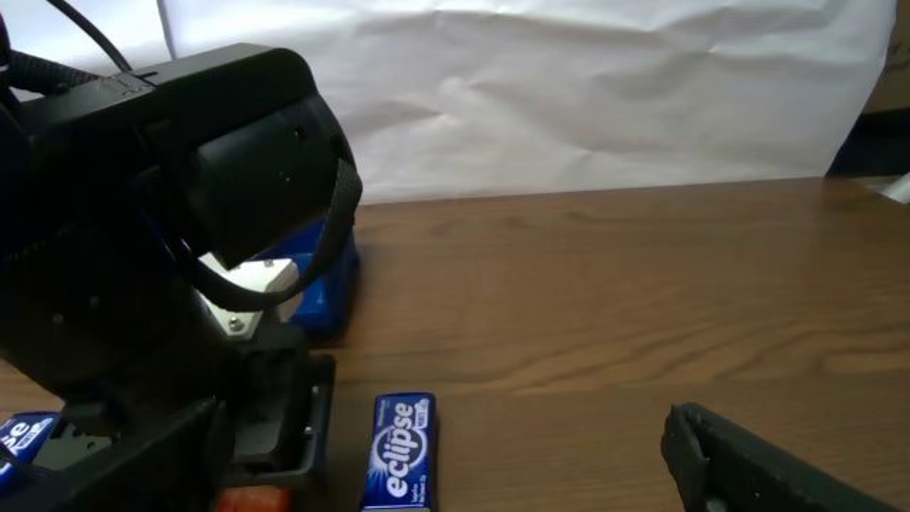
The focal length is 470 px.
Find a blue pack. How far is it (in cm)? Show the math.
Pixel: (400, 489)
Edges: (369, 451), (435, 452)
Size in the image = √((435 − 369)² + (452 − 451)²) = 66 px
Actual size ≈ 3.7 cm
Distance = focal length × actual size / size in the image = 470 × 3.7 / 66 = 26.3 cm
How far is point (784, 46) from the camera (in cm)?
52.2
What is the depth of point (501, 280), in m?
0.442
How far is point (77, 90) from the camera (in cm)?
13.1
